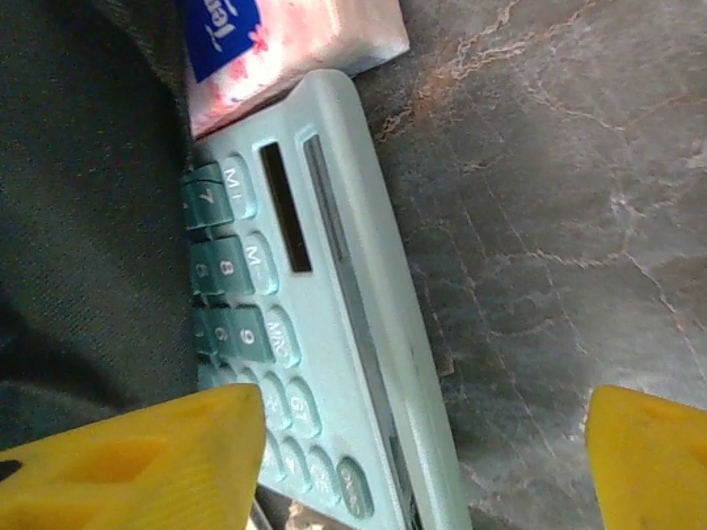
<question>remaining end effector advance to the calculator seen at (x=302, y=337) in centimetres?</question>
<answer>3.7 cm</answer>
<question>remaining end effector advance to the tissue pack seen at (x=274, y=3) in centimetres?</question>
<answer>5.1 cm</answer>
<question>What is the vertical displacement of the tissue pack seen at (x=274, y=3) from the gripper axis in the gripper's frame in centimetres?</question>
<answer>up 6.6 cm</answer>
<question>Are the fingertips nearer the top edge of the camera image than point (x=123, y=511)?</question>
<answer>yes</answer>
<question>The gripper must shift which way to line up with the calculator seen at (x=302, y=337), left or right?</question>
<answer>left</answer>
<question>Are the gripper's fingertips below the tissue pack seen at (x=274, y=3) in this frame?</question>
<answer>yes</answer>
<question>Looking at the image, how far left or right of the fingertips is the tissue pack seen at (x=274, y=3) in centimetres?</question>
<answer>left 3.3 cm</answer>
